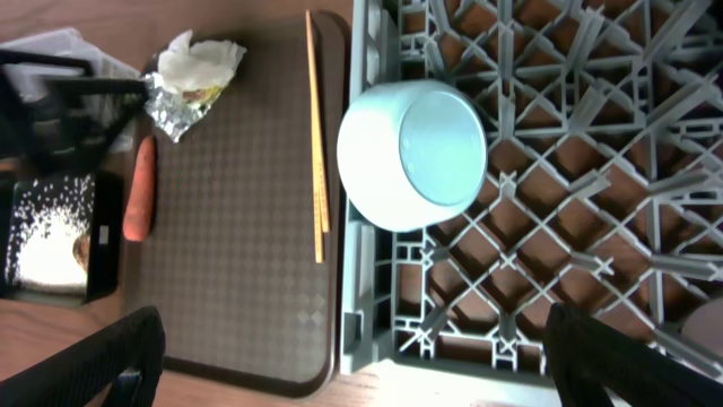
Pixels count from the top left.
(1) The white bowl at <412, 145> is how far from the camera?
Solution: Close to 236 millimetres.
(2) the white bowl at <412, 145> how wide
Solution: Around 110 millimetres across.
